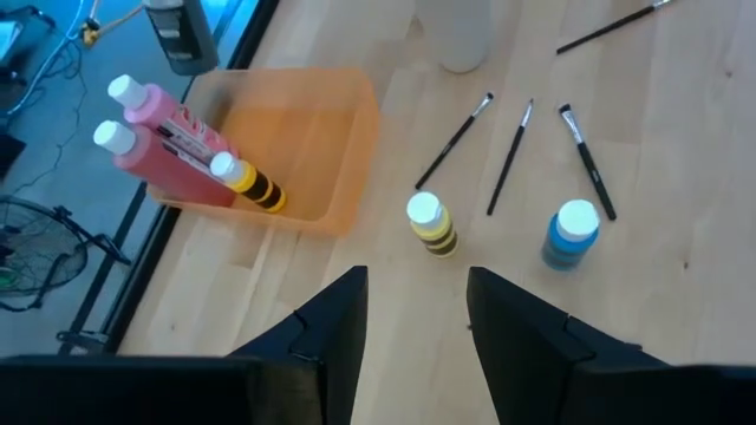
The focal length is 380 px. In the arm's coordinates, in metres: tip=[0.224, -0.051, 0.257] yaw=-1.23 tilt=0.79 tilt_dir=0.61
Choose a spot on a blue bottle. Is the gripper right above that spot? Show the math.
Blue bottle: pixel (571, 233)
Going straight down, the gripper lands at: (470, 350)
Offset right in the picture ≈ 0.081 m
Offset up in the picture ≈ 0.070 m
Picture right, in the arm's axes = (cos(yaw), sin(yaw)) = (cos(-1.23), sin(-1.23)) = (0.334, -0.942)
Picture up, in the arm's axes = (-sin(yaw), cos(yaw)) = (0.942, 0.334)
Move = offset right · picture right + offset up · picture up = 0.081 · (0.334, -0.942) + 0.070 · (0.942, 0.334) = (0.093, -0.053) m
Goal = tip + move = (0.224, -0.051) + (0.093, -0.053) = (0.317, -0.104) m
Distance to move = √(0.093² + (-0.053)²) = 0.107 m
Lined up (within 0.02 m)? 0.107 ≥ 0.02, so no
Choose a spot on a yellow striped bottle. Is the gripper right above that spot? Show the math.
Yellow striped bottle: pixel (430, 224)
Going straight down, the gripper lands at: (470, 350)
Offset right in the picture ≈ -0.018 m
Offset up in the picture ≈ 0.090 m
Picture right, in the arm's axes = (cos(yaw), sin(yaw)) = (cos(-1.23), sin(-1.23)) = (0.334, -0.942)
Picture up, in the arm's axes = (-sin(yaw), cos(yaw)) = (0.942, 0.334)
Move = offset right · picture right + offset up · picture up = -0.018 · (0.334, -0.942) + 0.090 · (0.942, 0.334) = (0.079, 0.047) m
Goal = tip + move = (0.224, -0.051) + (0.079, 0.047) = (0.303, -0.004) m
Distance to move = √(0.079² + 0.047²) = 0.092 m
Lined up (within 0.02 m)? 0.092 ≥ 0.02, so no
